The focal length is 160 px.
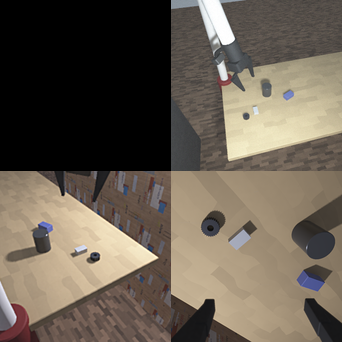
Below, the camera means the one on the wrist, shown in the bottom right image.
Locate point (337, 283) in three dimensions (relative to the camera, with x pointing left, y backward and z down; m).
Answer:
(-0.197, -0.415, 0.066)

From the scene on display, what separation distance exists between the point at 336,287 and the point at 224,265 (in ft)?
0.93

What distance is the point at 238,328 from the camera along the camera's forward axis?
1.389ft

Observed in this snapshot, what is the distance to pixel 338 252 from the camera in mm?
368

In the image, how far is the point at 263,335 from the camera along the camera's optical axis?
45.6 centimetres

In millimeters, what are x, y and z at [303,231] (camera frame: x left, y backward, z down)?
(-80, -287, -44)

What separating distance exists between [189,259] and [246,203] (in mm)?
148

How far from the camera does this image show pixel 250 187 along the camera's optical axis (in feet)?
0.87

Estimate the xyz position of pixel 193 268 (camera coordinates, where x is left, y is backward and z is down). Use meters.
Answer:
(0.123, -0.314, 0.024)

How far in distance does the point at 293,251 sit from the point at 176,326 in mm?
620

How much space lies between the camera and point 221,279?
0.34 m

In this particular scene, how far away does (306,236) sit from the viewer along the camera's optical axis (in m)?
0.27

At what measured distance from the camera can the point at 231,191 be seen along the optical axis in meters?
0.26

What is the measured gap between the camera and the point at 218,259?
0.32m

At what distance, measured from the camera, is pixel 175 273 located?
12.25 inches
